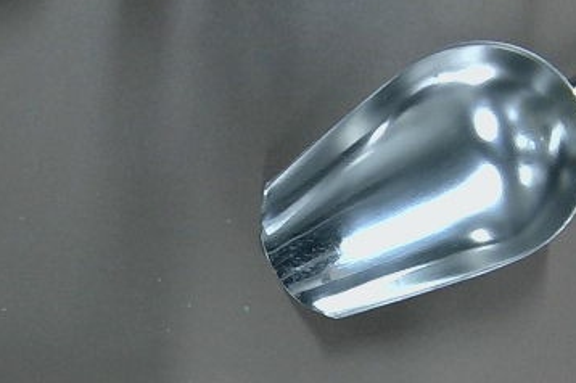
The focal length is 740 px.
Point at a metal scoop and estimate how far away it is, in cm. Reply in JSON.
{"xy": [456, 169], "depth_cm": 33.1}
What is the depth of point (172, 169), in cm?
35.7
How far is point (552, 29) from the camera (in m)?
0.36
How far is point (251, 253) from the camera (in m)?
0.35
